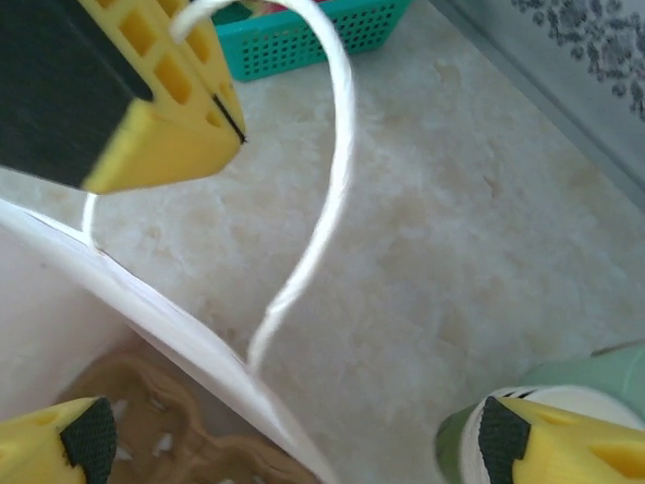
In comparison with the teal basket seen at (272,44), is the brown pulp cup carrier seen at (171,469) positioned left or right in the photo? Answer in JSON. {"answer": "left"}
In the image, to move the brown pulp cup carrier seen at (171,469) to the teal basket seen at (272,44), is the direction down or up? Answer in JSON. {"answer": "up"}
Would a 30 cm advance of the gripper push its fingertips past the spot where they're even with the brown pulp cup carrier seen at (171,469)? Answer in JSON. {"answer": true}
Is the gripper's fingertip position short of the teal basket seen at (272,44) after moving 20 cm forward? Answer in JSON. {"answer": true}
